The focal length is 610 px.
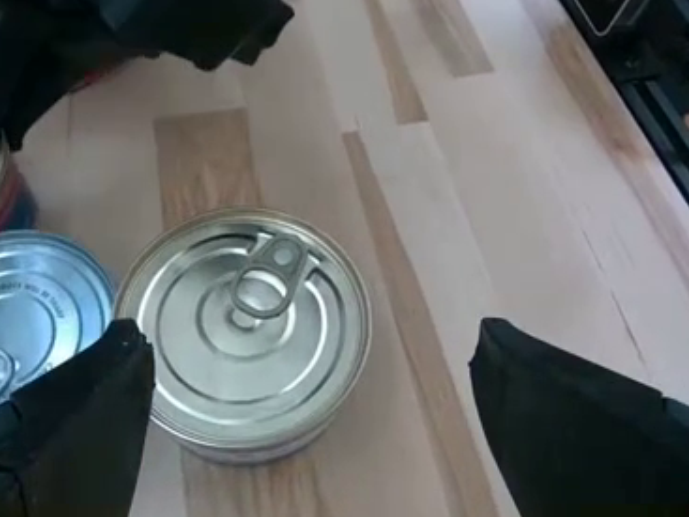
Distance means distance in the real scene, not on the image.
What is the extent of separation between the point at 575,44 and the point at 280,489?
275mm

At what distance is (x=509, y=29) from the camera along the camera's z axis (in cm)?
34.6

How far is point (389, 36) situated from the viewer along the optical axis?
13.26 inches

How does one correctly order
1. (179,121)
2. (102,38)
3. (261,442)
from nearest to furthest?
1. (261,442)
2. (102,38)
3. (179,121)

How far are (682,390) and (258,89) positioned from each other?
227 millimetres

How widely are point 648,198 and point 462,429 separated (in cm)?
14.3

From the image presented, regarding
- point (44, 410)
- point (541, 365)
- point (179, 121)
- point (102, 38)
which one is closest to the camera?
point (44, 410)

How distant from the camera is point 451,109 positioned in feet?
1.02

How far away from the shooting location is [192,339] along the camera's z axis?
196 millimetres

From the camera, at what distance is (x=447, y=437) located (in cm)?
23.1

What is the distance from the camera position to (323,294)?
20.9 cm

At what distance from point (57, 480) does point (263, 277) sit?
149 millimetres

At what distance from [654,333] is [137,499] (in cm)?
20.8

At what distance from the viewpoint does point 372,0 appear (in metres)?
0.35

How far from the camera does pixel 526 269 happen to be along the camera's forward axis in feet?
0.89

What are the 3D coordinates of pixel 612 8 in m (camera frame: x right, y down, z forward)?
(0.131, -0.124, 0.318)

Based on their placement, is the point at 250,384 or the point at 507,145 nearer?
the point at 250,384

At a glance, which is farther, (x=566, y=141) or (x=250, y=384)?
(x=566, y=141)

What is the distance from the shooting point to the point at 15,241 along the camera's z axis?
0.22m

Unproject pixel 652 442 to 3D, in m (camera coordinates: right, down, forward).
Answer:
(0.032, 0.019, 0.069)

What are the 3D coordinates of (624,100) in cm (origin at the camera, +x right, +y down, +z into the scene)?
(13.8, -8.0, 32.6)

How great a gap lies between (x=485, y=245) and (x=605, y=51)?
139 millimetres
